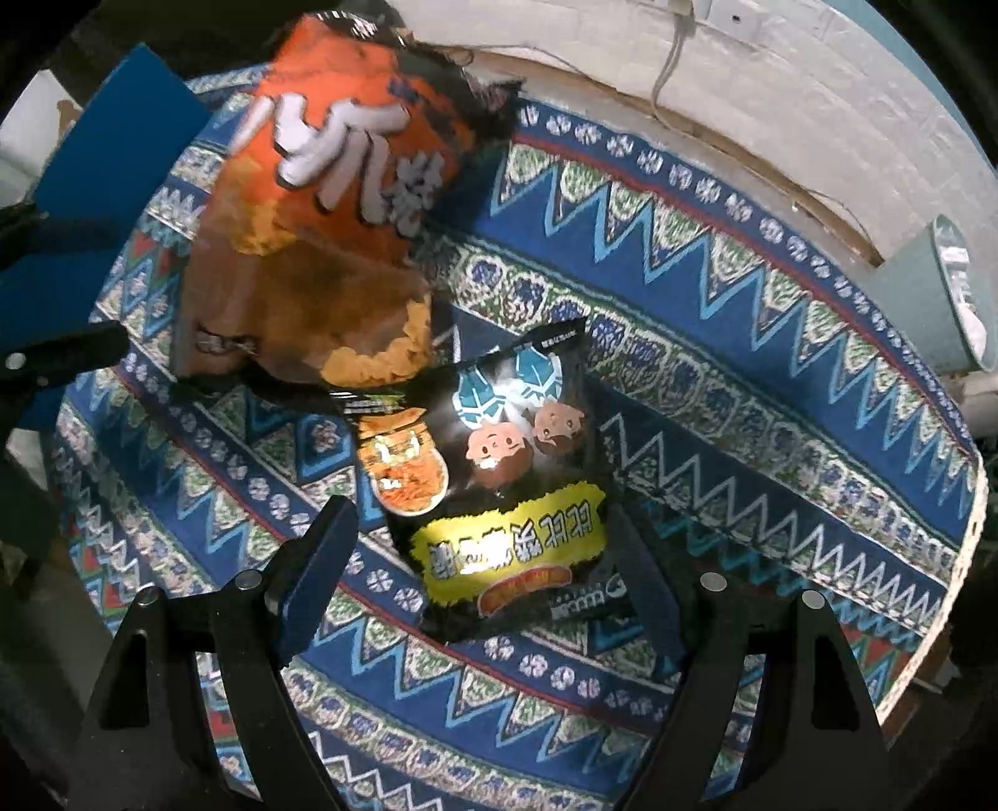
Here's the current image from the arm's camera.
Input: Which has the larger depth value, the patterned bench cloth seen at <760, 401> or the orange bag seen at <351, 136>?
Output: patterned bench cloth
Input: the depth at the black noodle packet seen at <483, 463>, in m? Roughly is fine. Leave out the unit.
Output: 0.12
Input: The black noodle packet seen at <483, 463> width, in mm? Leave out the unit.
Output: 72
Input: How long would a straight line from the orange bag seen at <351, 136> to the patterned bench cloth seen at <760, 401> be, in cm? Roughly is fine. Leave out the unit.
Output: 17
